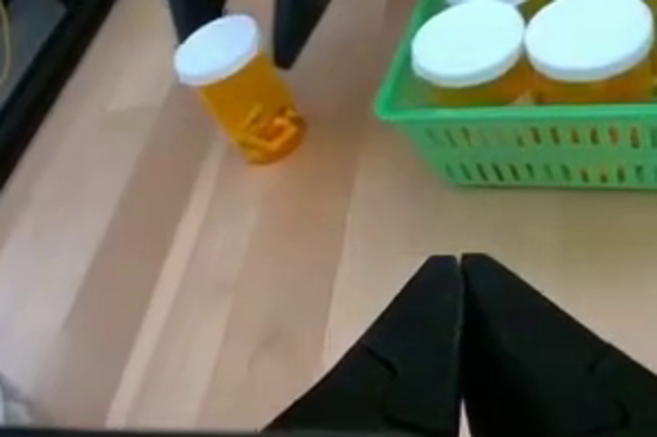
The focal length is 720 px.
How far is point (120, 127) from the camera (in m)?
0.45
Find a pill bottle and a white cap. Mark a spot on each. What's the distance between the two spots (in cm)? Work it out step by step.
Pill bottle: at (223, 63), depth ~ 33.7 cm
White cap: at (593, 29), depth ~ 26.0 cm
Offset across the image ~ 15.0 cm
Depth offset = 33.7 - 26.0 = 7.7 cm
Straight-line distance = sqrt(offset across the image**2 + depth offset**2) = sqrt(15.0**2 + 7.7**2) = 16.9 cm
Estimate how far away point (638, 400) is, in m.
0.06
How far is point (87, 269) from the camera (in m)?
0.36
